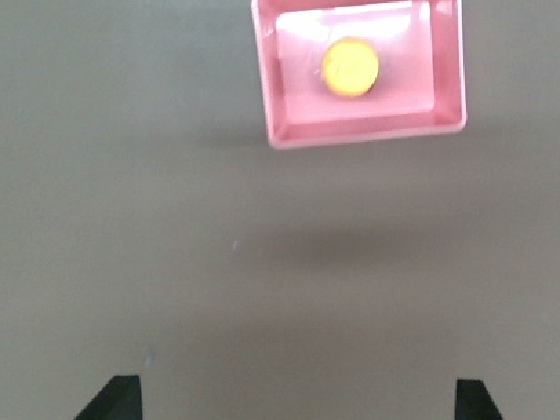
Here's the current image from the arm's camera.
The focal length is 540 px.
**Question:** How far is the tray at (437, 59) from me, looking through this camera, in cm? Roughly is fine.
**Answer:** The camera is 43 cm from the tray at (437, 59).

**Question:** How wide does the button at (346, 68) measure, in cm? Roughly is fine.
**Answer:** roughly 4 cm

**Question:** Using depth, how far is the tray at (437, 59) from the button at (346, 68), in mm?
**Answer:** The distance is about 103 mm.

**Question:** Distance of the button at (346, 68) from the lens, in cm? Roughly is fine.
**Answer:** 37 cm from the camera.

